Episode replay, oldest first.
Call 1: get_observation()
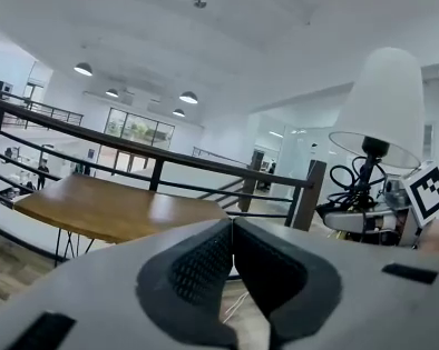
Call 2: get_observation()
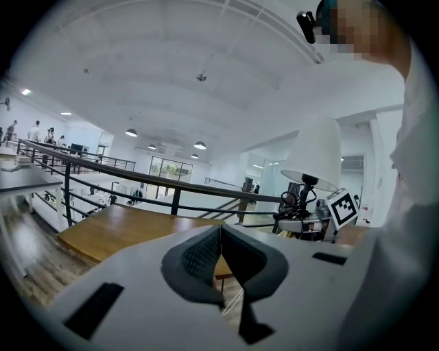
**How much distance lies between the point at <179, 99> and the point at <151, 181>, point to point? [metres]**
About 3.85m.

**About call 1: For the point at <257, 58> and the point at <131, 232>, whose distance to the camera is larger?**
The point at <257, 58>.

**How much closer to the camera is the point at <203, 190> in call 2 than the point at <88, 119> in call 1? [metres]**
5.31m.

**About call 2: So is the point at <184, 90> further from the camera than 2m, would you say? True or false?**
True.

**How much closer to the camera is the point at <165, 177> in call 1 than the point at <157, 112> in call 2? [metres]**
1.33m.

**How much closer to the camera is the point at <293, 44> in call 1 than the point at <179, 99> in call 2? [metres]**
1.00m.

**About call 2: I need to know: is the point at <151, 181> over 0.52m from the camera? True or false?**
True.

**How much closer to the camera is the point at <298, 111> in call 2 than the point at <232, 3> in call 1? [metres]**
0.60m.

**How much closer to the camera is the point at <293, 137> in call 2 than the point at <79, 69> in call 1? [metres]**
1.53m.

